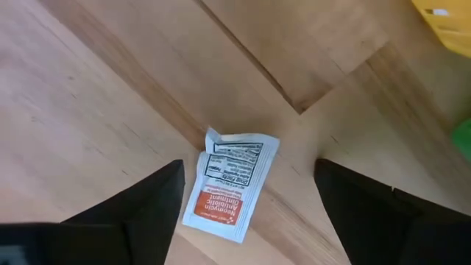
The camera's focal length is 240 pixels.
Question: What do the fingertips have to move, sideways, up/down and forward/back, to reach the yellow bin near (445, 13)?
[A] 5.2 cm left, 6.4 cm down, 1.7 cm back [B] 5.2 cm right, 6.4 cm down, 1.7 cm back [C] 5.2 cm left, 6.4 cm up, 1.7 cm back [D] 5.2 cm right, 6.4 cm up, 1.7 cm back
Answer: [D] 5.2 cm right, 6.4 cm up, 1.7 cm back

